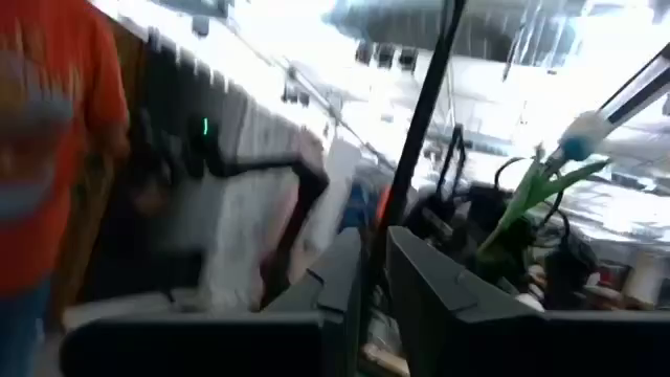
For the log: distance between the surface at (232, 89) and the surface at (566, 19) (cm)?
The distance is about 233.9 cm.
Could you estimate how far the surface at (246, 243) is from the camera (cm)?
Estimated at 318.3 cm.
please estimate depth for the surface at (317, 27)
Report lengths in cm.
Its depth is about 312.4 cm.
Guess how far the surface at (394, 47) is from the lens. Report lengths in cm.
295.8 cm, roughly.
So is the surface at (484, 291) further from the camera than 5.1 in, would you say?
no
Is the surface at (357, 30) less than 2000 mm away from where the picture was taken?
no
